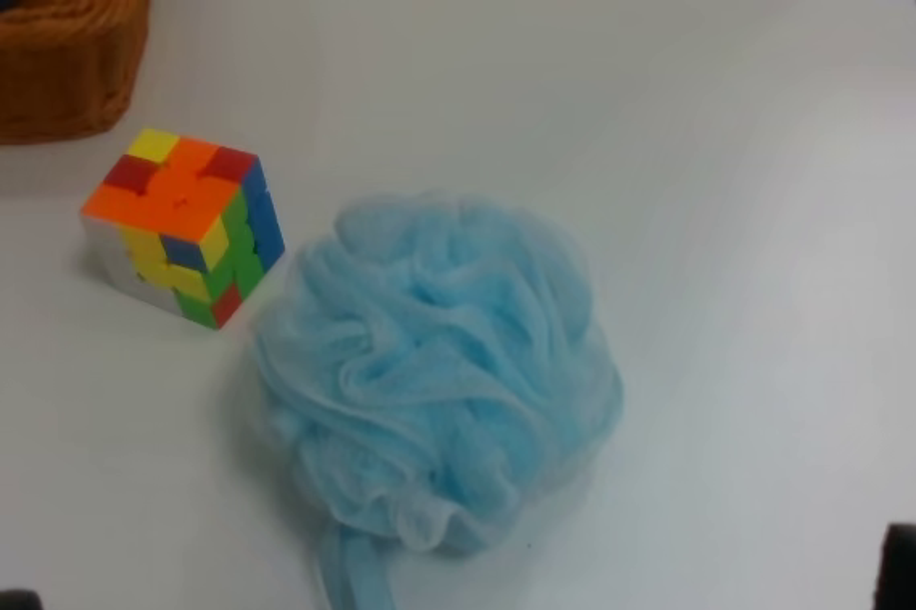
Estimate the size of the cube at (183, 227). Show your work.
True size: about 7.3 cm
Opposite edges: (130, 295), (244, 151)
Size in the image = sqrt((244 - 130)^2 + (295 - 151)^2) = 184 px
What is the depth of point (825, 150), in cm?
45.0
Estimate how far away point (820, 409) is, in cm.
36.0
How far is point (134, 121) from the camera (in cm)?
45.7
